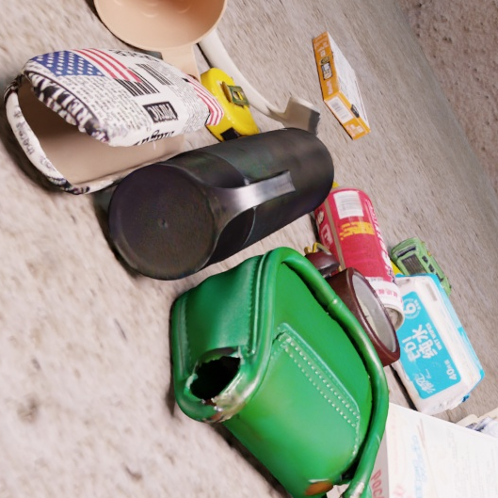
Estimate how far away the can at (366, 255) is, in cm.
73.9
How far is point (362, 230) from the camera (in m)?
0.894
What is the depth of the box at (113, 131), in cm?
45.2
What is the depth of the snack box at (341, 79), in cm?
111.3
